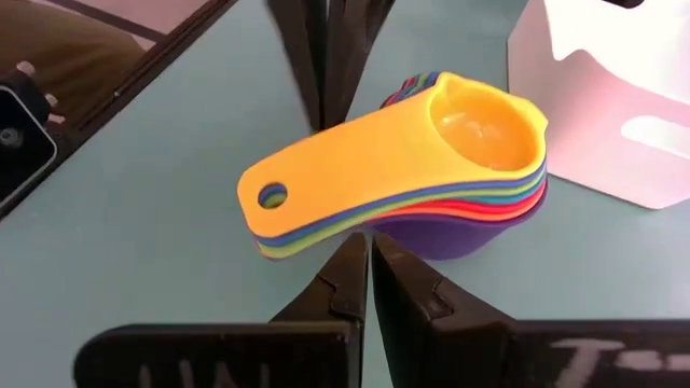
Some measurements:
Euclidean the spot at (219, 254)–the yellow handle at (314, 188): 2.8 in
the yellow handle at (314, 188) camera range: 5.0 in
the spot at (216, 37) depth estimate: 10.2 in
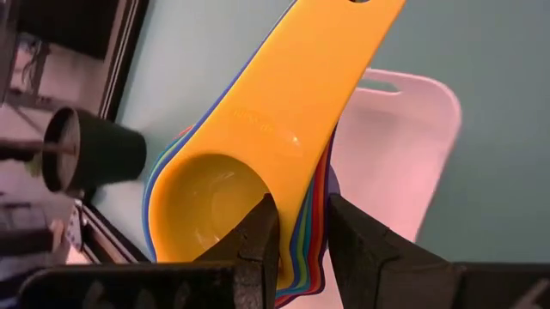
Euclidean the yellow handle at (318, 69)–the spot at (236, 165): 1.8 in
the yellow handle at (318, 69) camera range: 3.5 in
the spot at (322, 98) depth estimate: 3.5 in
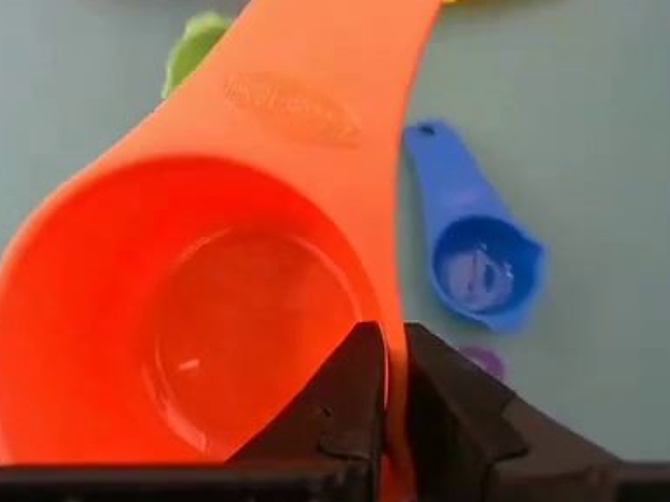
Euclidean the spot at (563, 461)–the spot at (80, 142): 13.1 in
the glossy orange plastic measuring cup at (205, 303) camera range: 5.2 in
the spot at (80, 142) depth estimate: 13.0 in
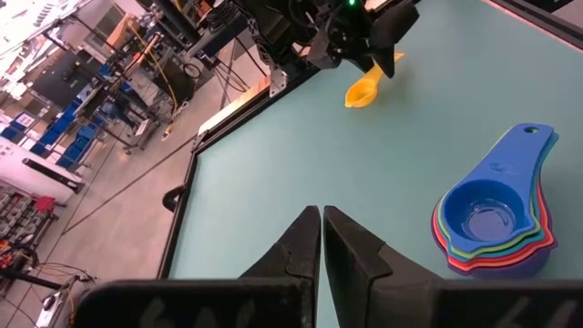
Euclidean the single yellow cup at (363, 91)–the spot at (459, 243): 13.0 in
the single yellow cup at (363, 91) camera range: 19.9 in
the spot at (469, 271) depth estimate: 9.2 in
